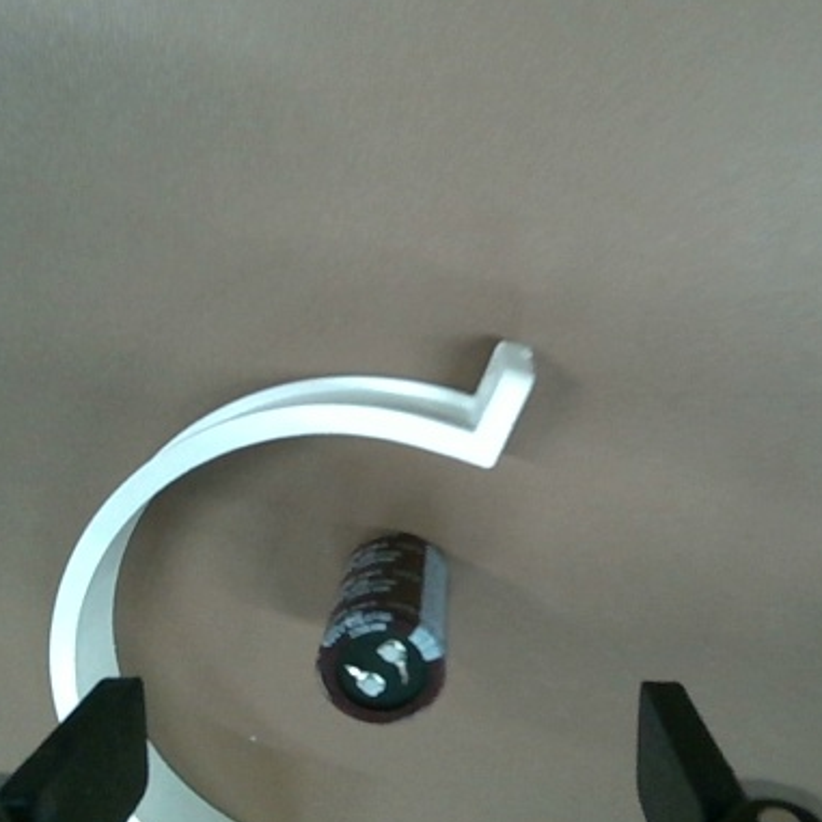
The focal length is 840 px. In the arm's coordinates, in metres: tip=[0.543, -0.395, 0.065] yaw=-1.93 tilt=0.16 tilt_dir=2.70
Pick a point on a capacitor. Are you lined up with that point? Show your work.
Capacitor: at (385, 628)
Going straight down, the gripper lands at: (399, 665)
Error right in the image ~ -0.002 m
Error up in the image ~ 0.009 m
Image right, in the arm's axes = (cos(yaw), sin(yaw)) = (cos(-1.93), sin(-1.93)) = (-0.352, -0.936)
Image up, in the arm's axes = (-sin(yaw), cos(yaw)) = (0.936, -0.352)
Move = error right * image right + error up * image up = -0.002 * (-0.352, -0.936) + 0.009 * (0.936, -0.352) = (0.009, -0.001) m
New position = tip + move = (0.543, -0.395) + (0.009, -0.001) = (0.552, -0.396) m
Distance to move = sqrt(0.009**2 + (-0.001)**2) = 0.009 m
Lined up (within 0.02 m)? 0.009 < 0.02, so yes
